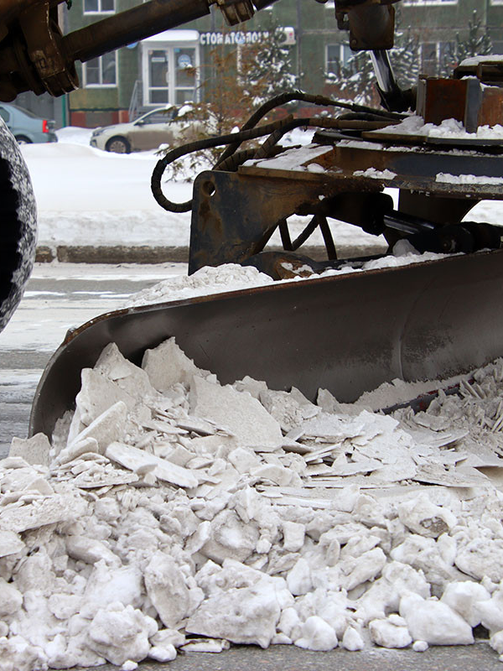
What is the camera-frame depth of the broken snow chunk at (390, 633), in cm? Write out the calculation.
Opposite edges: (370, 631), (409, 631)
Actual size across the line of sight ~ 7.9 cm
Size in the image = 409 - 370 = 39 px
Focal length ~ 1030 px
Depth = focal length * actual size / size in the image = 1030 * 7.9 / 39 = 208.6 cm
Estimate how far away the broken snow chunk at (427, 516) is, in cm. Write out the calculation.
Opposite edges: (401, 502), (447, 532)
Actual size across the line of sight ~ 12.4 cm
Size in the image = sqrt((447 - 401)**2 + (532 - 502)**2) = 55 px
Depth = focal length * actual size / size in the image = 1030 * 12.4 / 55 = 232.2 cm
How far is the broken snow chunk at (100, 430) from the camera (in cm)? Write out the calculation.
Opposite edges: (73, 444), (122, 401)
Actual size across the line of sight ~ 16.8 cm
Size in the image = sqrt((122 - 73)**2 + (444 - 401)**2) = 65 px
Depth = focal length * actual size / size in the image = 1030 * 16.8 / 65 = 266.2 cm
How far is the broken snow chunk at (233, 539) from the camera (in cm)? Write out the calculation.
Opposite edges: (234, 511), (207, 556)
Actual size across the line of sight ~ 12.0 cm
Size in the image = sqrt((234 - 207)**2 + (556 - 511)**2) = 52 px
Depth = focal length * actual size / size in the image = 1030 * 12.0 / 52 = 237.7 cm
